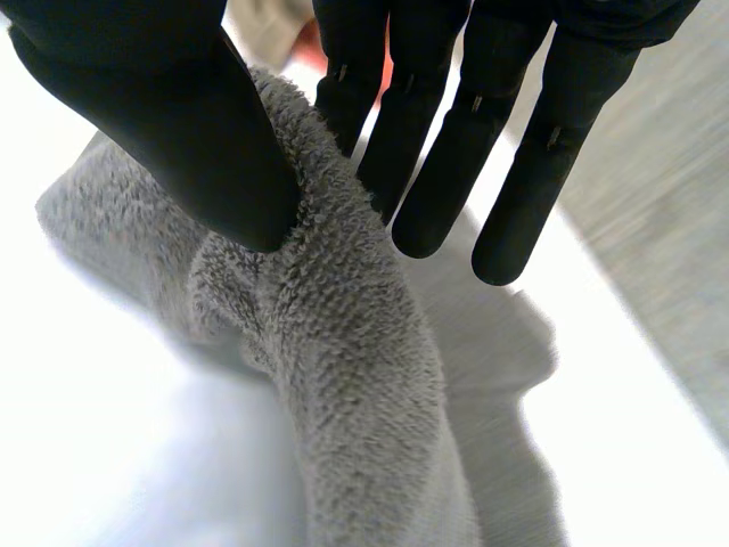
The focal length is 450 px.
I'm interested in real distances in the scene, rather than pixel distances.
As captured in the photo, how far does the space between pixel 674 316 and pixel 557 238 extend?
17.4 cm

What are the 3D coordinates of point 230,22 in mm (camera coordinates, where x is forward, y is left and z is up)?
(446, 130, 248)

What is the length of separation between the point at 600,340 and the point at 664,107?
310mm

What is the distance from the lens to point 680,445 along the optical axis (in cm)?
44.3

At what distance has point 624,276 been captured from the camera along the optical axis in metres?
0.593

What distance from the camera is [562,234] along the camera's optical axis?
1.849 ft

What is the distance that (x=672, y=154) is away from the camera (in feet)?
1.788

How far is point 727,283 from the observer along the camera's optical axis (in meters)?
0.505

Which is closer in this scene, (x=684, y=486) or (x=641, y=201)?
(x=684, y=486)

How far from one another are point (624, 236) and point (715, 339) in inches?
6.25

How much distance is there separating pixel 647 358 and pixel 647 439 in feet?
0.366

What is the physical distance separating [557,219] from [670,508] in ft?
1.087

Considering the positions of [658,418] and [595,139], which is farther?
[595,139]

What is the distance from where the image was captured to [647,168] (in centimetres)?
56.8

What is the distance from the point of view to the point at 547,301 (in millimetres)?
466

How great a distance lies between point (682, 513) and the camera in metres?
0.392

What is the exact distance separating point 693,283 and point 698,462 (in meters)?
0.206

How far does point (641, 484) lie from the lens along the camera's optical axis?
0.393 meters

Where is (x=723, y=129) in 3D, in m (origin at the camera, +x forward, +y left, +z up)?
(0.505, -0.412, 0.159)

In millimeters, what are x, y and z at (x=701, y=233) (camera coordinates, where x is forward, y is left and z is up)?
(524, -402, 43)
